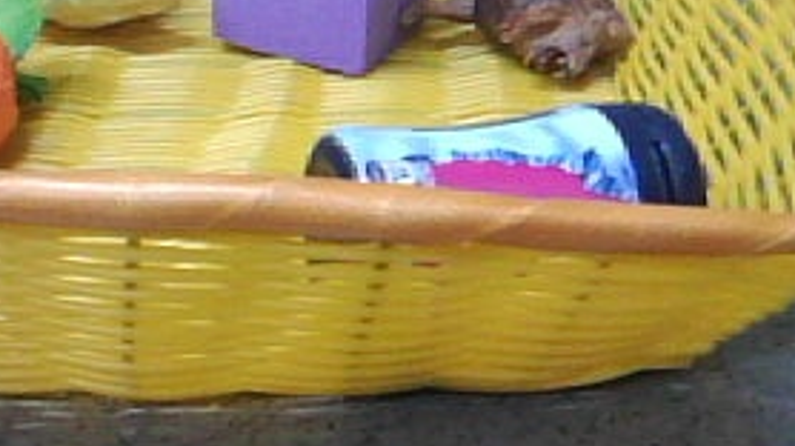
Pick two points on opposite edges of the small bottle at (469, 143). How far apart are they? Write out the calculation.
Actual span ≈ 7.9 cm
Opposite edges: (323, 136), (697, 156)
Span in pixels = √((697 - 323)² + (156 - 136)²) = 375 px
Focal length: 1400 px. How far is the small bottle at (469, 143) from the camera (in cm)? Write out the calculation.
Depth = focal length · actual span / span in pixels = 1400 · 7.9 / 375 = 29.5 cm
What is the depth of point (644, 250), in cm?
24.4
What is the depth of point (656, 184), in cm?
29.3
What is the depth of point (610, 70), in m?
0.468
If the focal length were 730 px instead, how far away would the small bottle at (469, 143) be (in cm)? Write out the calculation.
Depth = focal length · actual span / span in pixels = 730 · 7.9 / 375 = 15.4 cm
